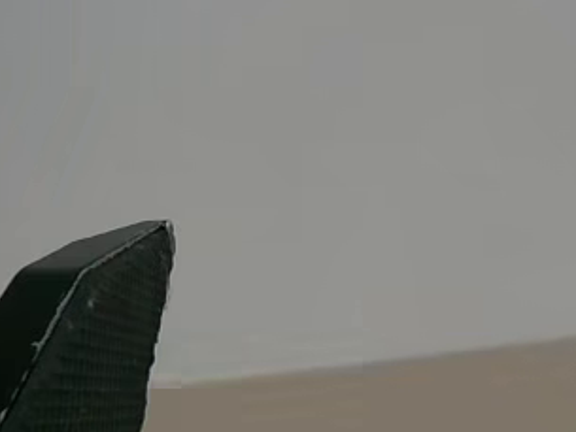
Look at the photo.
The surface at 97,359 is how far from the camera? Tell me briefly.
Looks like 7.8 centimetres.
The surface at 40,363 is it farther from camera than the surface at 129,342? Reply YES or NO.
NO
Nearer to camera: the surface at 74,295, or the surface at 150,325? Tell me briefly.
the surface at 74,295
How far is the surface at 97,359 to the surface at 150,325? Tell me briefly.
Roughly 2.1 centimetres in a straight line.
Looking at this photo, what's the depth of the surface at 84,374? Tell me briefly.
7.5 centimetres from the camera.
How far would I have to move to get from the surface at 74,295 to the surface at 23,355 in a straight line? Tell me briefly.
I'd say 0.9 centimetres.
What's the z-distance of the surface at 23,355 from the camera? Tell me briefly.
6.7 centimetres or so.
